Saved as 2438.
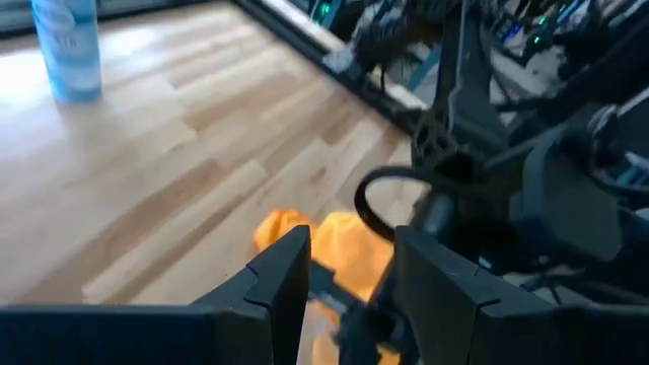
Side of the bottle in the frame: left.
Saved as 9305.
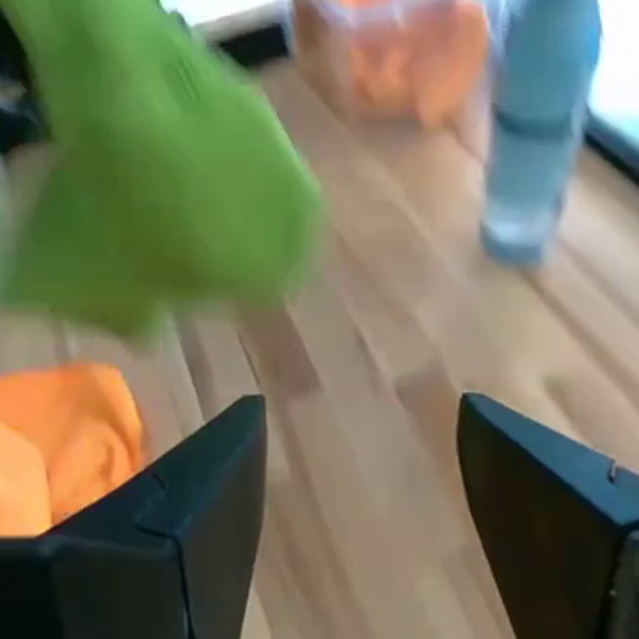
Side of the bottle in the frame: right.
